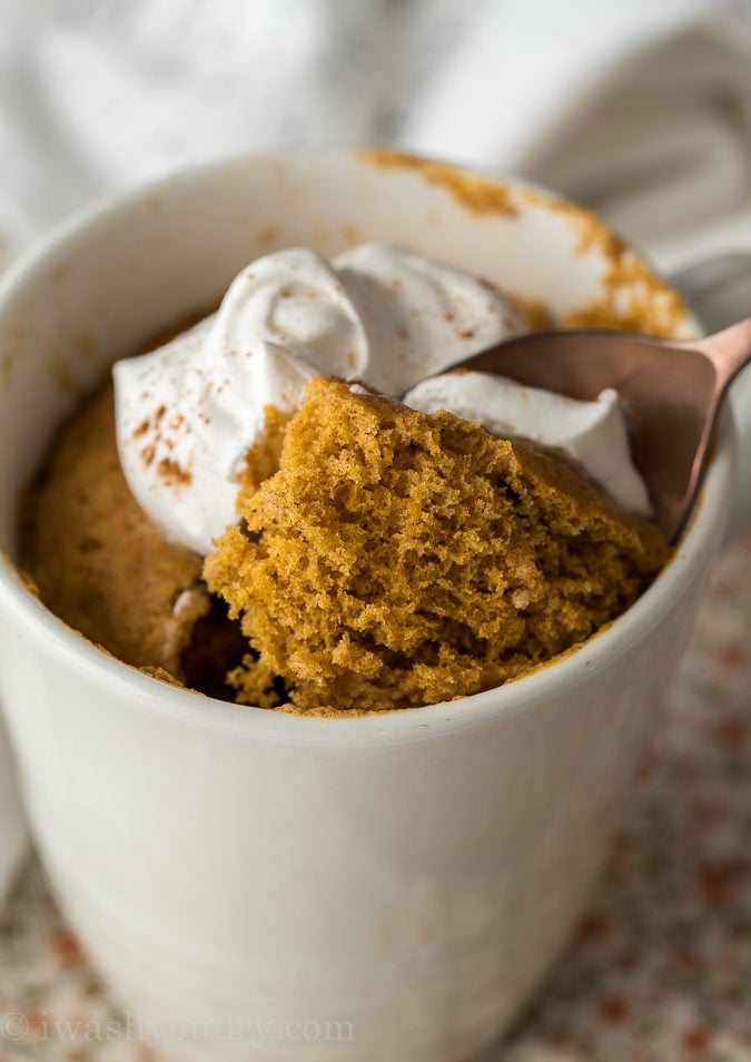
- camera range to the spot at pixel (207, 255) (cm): 25.9
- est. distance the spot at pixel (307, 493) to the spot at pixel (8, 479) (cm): 5.0
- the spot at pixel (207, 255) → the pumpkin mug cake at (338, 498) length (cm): 6.9
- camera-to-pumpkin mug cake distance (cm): 20.2
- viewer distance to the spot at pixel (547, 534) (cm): 20.9
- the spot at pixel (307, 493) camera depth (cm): 20.0
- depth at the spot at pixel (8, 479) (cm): 23.2
